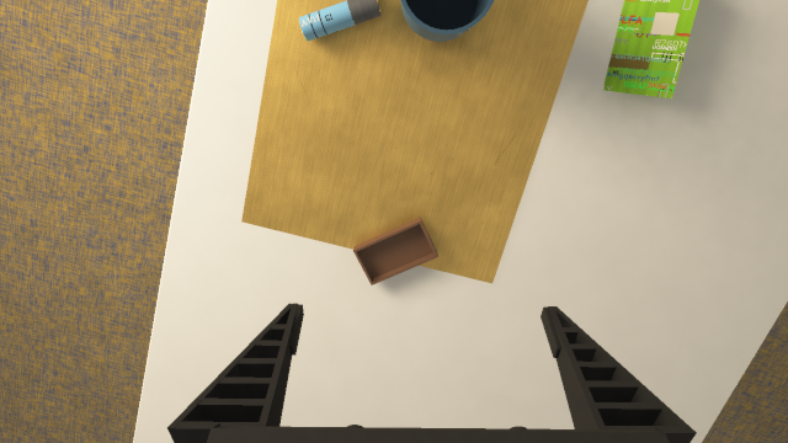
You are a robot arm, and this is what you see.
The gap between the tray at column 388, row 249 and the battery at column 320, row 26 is 19.0 centimetres.
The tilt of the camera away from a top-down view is 17°.
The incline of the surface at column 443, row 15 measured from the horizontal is 0°.
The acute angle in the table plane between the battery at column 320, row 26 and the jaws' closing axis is 18°.
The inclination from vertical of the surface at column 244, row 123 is 90°.
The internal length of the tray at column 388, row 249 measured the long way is 7.1 centimetres.
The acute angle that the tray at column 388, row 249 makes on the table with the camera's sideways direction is 26°.
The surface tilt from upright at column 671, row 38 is 63°.
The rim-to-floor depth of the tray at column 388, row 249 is 1.1 centimetres.
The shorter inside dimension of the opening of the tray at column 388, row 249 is 3.7 centimetres.
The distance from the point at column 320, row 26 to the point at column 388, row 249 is 22.1 centimetres.
